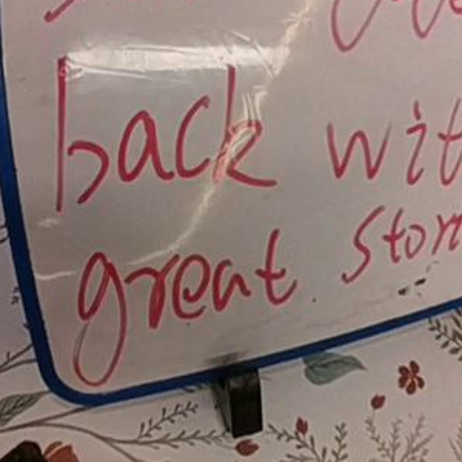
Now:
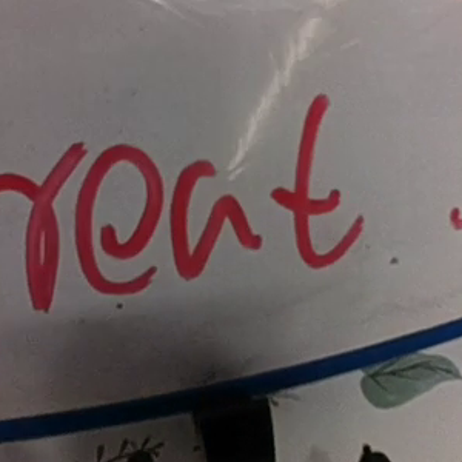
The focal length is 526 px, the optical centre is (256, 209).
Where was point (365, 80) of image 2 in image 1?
[295, 221]
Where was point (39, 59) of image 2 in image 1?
[163, 221]
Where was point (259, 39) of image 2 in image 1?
[250, 209]
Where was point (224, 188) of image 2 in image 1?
[235, 270]
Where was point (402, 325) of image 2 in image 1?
[322, 333]
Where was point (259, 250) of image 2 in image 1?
[250, 296]
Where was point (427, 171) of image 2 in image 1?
[327, 257]
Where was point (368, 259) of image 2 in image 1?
[301, 299]
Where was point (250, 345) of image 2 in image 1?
[246, 343]
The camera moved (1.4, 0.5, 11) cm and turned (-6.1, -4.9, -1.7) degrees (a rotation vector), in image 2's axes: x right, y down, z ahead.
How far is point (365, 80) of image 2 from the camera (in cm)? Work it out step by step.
Same point in image 1: (295, 221)
Lens distortion: small
With the camera's turn undone = (295, 221) rotated by (6.1, 4.9, 1.7) degrees = (341, 167)
Parallax in y = 167 - 80 = 87 px
Pixels from centre = 167 - 209 = -42 px
Depth = (focal length · move down - pixels from centre · move ahead) / parallax = (526 · 0.5 - (-42) · 11) / 87 = (263 - (-462)) / 87 = 725 / 87 = 8.3 cm
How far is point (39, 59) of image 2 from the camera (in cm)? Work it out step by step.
Same point in image 1: (163, 221)
Lens distortion: too large to triangulate
Estimated depth ≈ 6.6 cm
